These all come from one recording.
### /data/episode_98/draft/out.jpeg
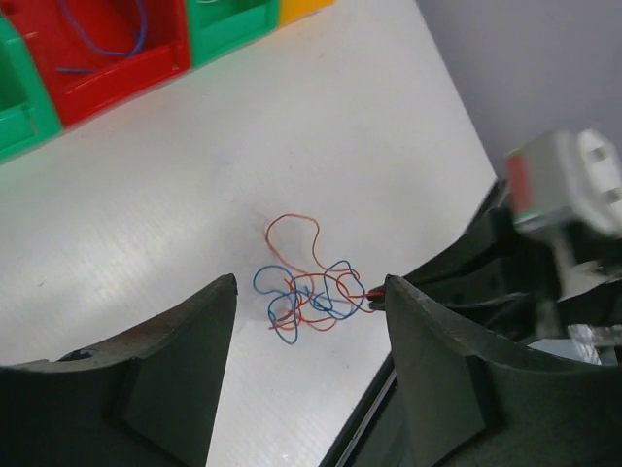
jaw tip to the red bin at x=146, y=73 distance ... 24.5 cm
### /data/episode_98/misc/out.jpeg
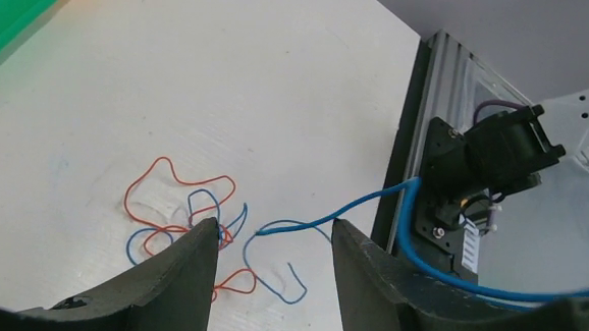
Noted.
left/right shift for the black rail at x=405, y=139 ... 17.5 cm to the right
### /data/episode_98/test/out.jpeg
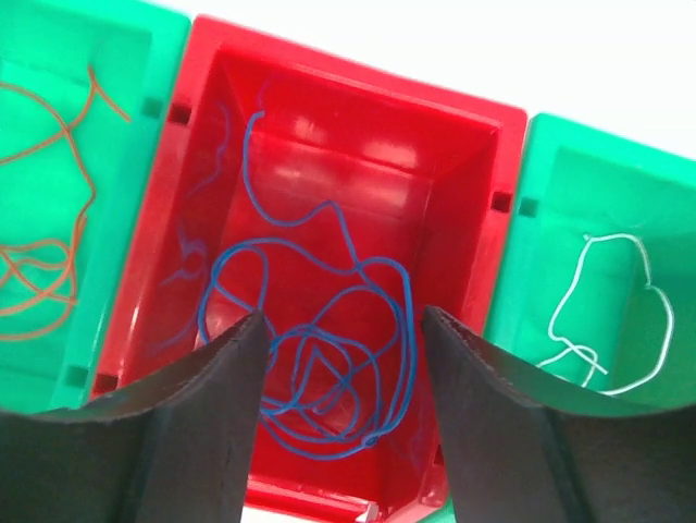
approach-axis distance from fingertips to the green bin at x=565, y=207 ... 7.0 cm
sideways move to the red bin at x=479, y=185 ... 4.9 cm to the right
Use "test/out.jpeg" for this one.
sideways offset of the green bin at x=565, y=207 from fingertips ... 10.6 cm to the right
